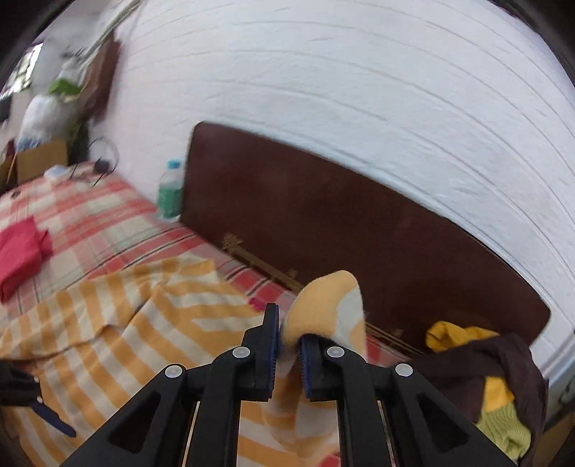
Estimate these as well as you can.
1. Find the distance between point (401, 161) and the camera. Round it. Spell it out.
twenty-eight centimetres
2. Calculate the distance from the dark brown headboard at (341, 223) to point (150, 194). Round it. Spell it out.
fifty-three centimetres
3. What's the depth of point (336, 172) in this frame? Round it. Spell it out.
thirty-one centimetres
4. For this image, determine the depth of the dark brown headboard at (341, 223). Round it. Spell it out.
thirty-four centimetres
5. Which is farther from the spot the photo was taken from, point (150, 194) or point (377, 319)?
point (150, 194)
6. How far back from the lens is point (242, 310)? Round it. Spell it out.
thirty-two centimetres
7. Relative to the camera, is point (233, 143) farther off than point (449, 220)?
yes
